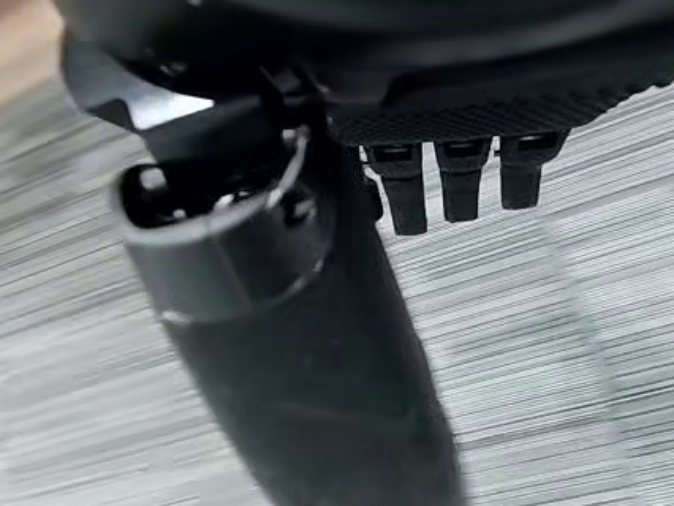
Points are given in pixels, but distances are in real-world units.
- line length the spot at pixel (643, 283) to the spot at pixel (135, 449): 82.7 centimetres
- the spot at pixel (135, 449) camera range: 85.4 centimetres
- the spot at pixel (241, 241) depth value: 6.5 centimetres
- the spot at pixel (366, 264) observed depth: 7.9 centimetres
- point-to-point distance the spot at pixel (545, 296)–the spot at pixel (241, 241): 61.1 centimetres
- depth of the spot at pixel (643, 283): 55.0 centimetres
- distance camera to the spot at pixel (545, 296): 60.1 centimetres
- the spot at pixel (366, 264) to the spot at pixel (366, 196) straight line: 1.1 centimetres
